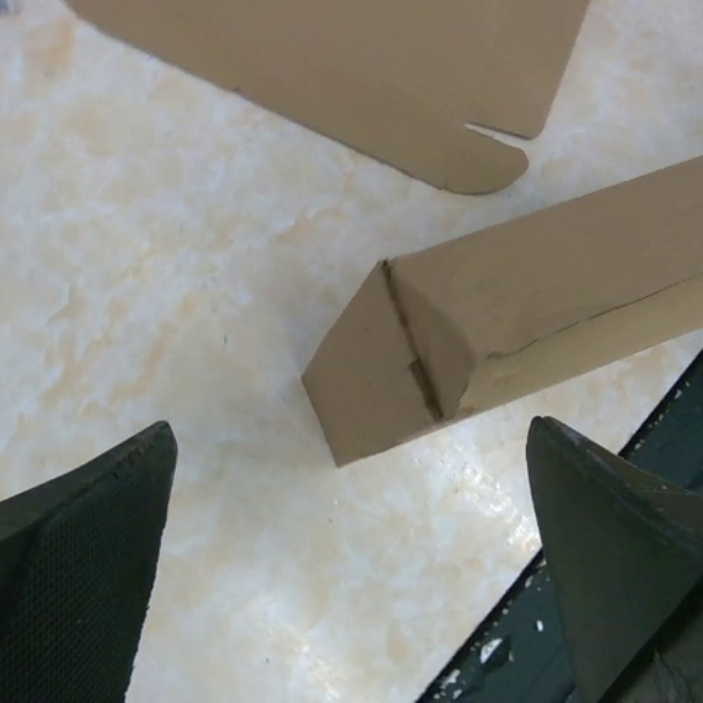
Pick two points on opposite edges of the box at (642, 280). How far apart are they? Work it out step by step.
Real size ≈ 6.3 cm
Endpoints: (607, 189), (666, 341)
Size in pixels = √((666 - 607)² + (341 - 189)²) = 163 px
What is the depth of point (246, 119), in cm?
42.7
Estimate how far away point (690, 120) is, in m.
0.52
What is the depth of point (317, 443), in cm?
38.5
